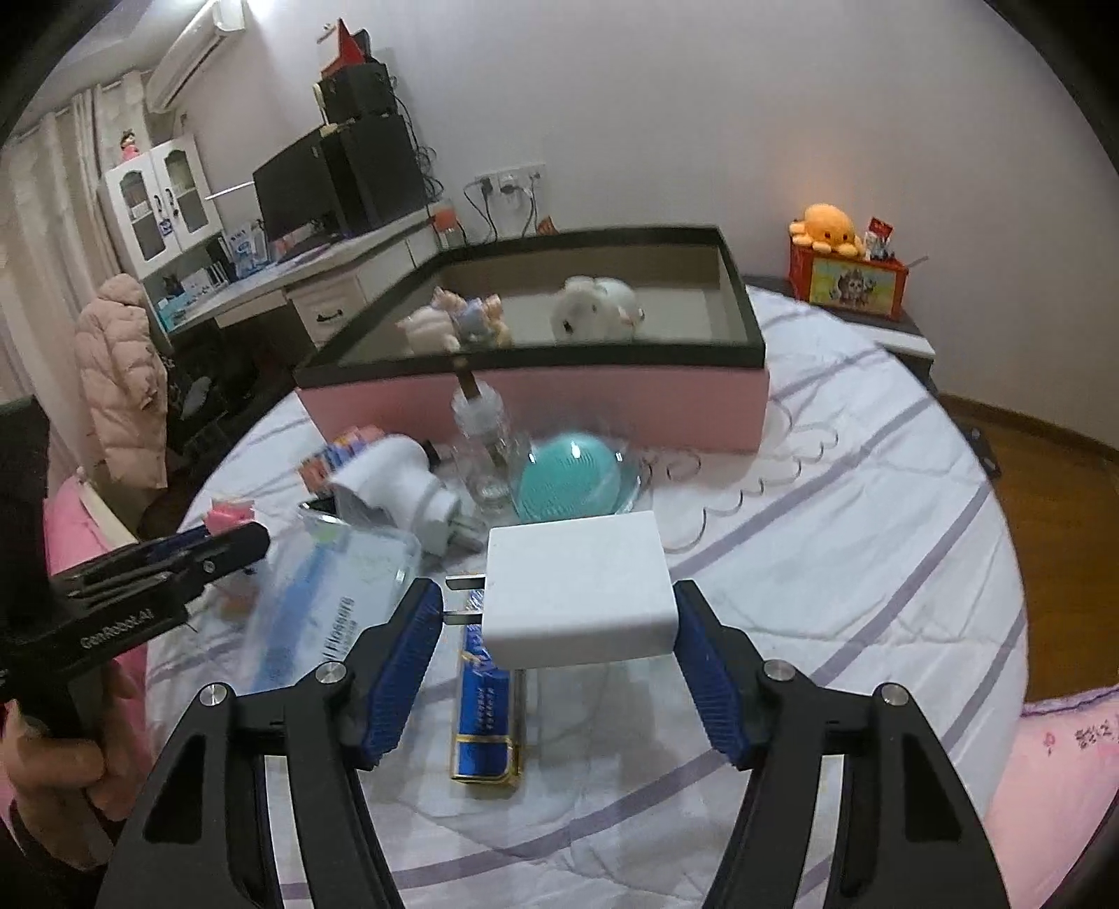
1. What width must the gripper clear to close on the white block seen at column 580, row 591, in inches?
1.9 inches.
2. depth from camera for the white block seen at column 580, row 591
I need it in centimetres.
10.4 centimetres.
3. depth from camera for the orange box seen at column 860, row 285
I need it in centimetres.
82.1 centimetres.
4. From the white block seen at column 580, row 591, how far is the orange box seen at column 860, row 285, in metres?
1.195 metres.
